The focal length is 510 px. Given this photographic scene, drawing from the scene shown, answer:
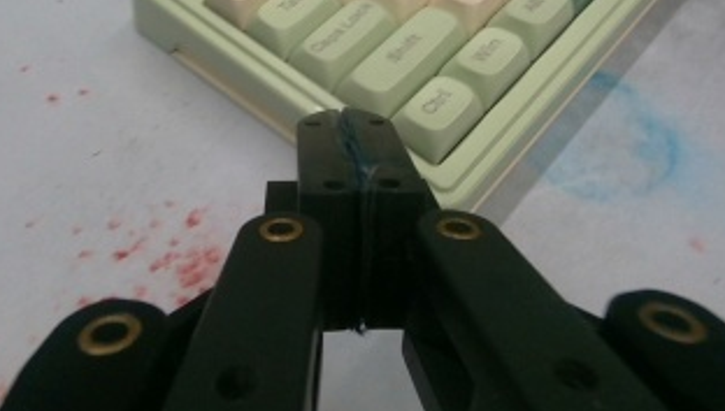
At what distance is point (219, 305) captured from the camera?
0.205 feet

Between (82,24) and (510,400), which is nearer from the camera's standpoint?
(510,400)

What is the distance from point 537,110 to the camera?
0.476ft

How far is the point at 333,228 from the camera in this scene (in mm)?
88

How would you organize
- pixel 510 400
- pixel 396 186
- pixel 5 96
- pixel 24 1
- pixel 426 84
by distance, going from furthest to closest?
pixel 24 1, pixel 5 96, pixel 426 84, pixel 396 186, pixel 510 400

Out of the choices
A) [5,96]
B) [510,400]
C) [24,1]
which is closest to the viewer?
[510,400]

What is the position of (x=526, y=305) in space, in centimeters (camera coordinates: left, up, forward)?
(-2.0, -1.2, 6.6)

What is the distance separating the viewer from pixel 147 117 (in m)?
0.174

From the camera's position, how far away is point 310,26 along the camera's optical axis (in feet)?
0.498

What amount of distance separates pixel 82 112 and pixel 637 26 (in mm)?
202

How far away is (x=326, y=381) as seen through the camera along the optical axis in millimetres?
132

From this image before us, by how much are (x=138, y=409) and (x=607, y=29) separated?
162mm

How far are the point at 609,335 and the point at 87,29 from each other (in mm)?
214

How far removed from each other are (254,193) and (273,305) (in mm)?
99

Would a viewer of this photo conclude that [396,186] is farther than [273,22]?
No

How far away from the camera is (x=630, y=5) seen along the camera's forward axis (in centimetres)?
16.2

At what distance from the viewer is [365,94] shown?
138 millimetres

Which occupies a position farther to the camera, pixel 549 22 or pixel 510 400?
pixel 549 22

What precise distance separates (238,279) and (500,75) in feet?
0.337

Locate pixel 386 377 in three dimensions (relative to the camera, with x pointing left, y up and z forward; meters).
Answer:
(-0.006, -0.044, 0.133)

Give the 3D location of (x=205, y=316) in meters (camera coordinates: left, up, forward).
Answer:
(0.019, -0.014, 0.061)

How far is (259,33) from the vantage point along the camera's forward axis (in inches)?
5.97

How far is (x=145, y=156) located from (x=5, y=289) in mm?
59
